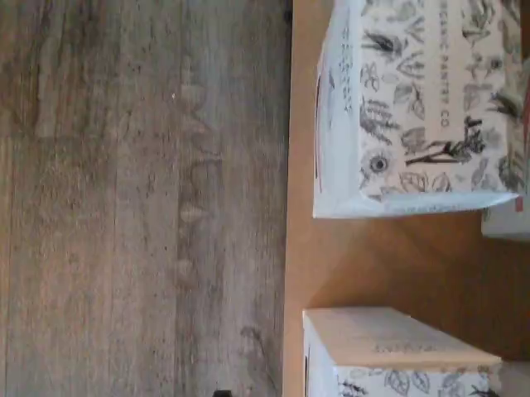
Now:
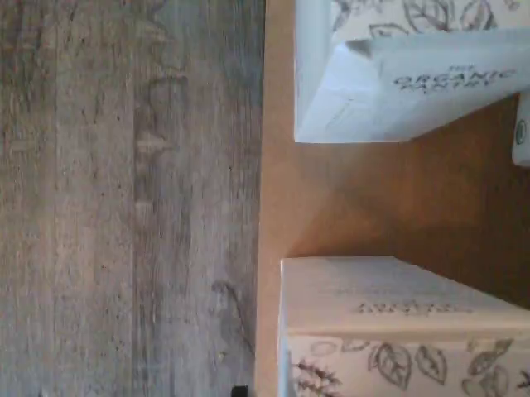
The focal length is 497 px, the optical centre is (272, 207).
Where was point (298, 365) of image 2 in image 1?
[343, 384]
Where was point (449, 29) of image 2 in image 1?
[425, 191]
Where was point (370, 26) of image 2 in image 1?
[381, 188]
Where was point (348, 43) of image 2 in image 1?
[368, 195]
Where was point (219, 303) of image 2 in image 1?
[247, 346]
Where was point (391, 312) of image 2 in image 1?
[396, 351]
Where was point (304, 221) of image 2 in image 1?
[320, 279]
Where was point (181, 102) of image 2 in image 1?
[217, 179]
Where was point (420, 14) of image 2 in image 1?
[409, 182]
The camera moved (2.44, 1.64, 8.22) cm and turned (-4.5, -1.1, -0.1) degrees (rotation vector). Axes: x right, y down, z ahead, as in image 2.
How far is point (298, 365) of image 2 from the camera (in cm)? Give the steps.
Match in image 1: (343, 384)
Lens distortion: small
With the camera's turn undone = (343, 384) rotated by (4.5, 1.1, 0.1) degrees = (351, 342)
Parallax in x = 351 - 298 = 53 px
Pixels from centre = 351 - 272 = 79 px
Depth = (focal length × move right - pixels from centre × move ahead) / parallax = (497 × 2.44 - 79 × 8.22) / 53 = (1212.68 - 649.38) / 53 = 563.3 / 53 = 10.6 cm
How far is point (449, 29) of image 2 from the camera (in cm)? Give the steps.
Match in image 1: (425, 191)
Lens distortion: small
With the camera's turn undone = (425, 191) rotated by (4.5, 1.1, 0.1) degrees = (436, 152)
Parallax in y = 152 - 29 = 123 px
Pixels from centre = 152 - 207 = -55 px
Depth = (focal length × move down - pixels from centre × move ahead) / parallax = (497 × 1.64 - (-55) × 8.22) / 123 = (815.08 - (-452.1)) / 123 = 1267.18 / 123 = 10.3 cm
